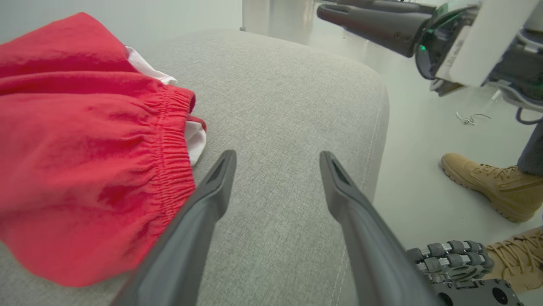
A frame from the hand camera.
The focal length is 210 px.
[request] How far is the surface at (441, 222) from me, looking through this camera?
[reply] 56.0 cm
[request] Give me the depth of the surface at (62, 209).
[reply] 10.2 cm
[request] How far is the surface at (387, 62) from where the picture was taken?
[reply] 150.7 cm
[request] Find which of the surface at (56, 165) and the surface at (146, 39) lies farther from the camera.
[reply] The surface at (146, 39)
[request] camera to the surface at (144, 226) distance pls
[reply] 11.4 cm
